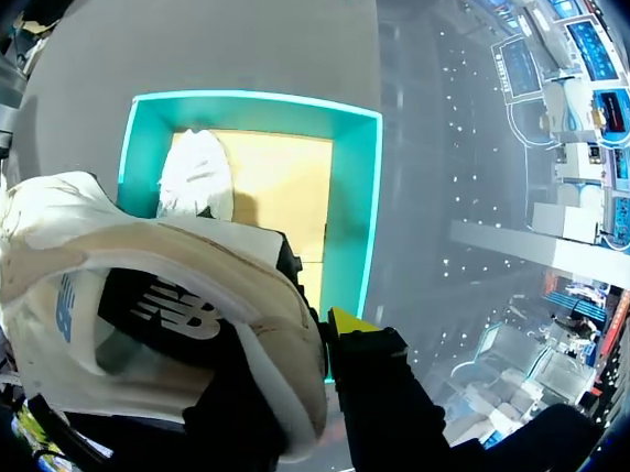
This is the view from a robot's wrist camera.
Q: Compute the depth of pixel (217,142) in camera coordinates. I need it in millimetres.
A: Around 287 mm.
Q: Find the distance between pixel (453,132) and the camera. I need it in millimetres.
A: Around 442 mm.
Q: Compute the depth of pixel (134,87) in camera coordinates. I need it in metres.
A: Around 0.265 m.
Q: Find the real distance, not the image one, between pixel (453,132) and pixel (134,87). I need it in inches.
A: Around 26.8 in.
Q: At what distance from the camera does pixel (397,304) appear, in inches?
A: Around 18.6 in.
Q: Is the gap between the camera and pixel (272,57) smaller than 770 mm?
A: Yes.
